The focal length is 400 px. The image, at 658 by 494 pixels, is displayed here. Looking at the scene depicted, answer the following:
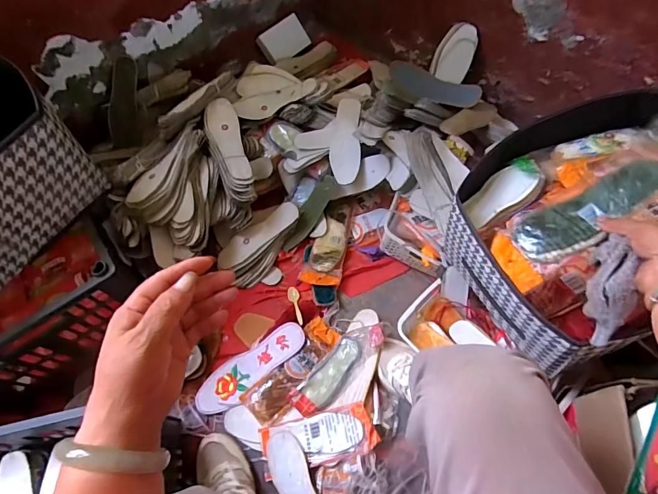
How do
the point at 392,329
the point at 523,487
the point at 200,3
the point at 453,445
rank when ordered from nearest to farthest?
the point at 523,487
the point at 453,445
the point at 392,329
the point at 200,3

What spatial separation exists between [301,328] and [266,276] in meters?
0.170

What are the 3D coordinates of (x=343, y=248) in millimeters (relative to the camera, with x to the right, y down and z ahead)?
(34, 4, 925)

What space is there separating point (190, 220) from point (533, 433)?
70.8cm

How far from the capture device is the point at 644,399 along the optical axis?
510mm

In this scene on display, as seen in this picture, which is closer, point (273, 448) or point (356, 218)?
point (273, 448)

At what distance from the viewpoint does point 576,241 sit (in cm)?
48.2

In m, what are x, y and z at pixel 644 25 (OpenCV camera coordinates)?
(0.610, -0.427, 0.765)

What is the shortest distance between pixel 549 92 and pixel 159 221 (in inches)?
38.02

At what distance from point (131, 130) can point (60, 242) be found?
329mm

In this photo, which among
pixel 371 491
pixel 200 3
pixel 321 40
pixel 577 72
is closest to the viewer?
pixel 371 491

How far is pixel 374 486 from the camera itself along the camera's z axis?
690mm

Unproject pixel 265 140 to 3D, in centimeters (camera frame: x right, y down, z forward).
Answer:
(-15.6, -25.9, 96.6)

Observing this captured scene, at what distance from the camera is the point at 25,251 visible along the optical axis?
63.5 centimetres

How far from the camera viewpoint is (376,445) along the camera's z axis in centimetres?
71.5

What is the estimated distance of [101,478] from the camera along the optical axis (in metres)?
0.255

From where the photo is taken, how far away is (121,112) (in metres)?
0.988

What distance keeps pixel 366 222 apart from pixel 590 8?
0.635 meters

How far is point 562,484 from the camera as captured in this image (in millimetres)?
301

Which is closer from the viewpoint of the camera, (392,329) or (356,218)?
(392,329)

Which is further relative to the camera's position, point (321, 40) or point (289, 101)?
point (321, 40)

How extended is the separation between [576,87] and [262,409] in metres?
0.998

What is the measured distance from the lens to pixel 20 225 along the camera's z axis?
606 mm
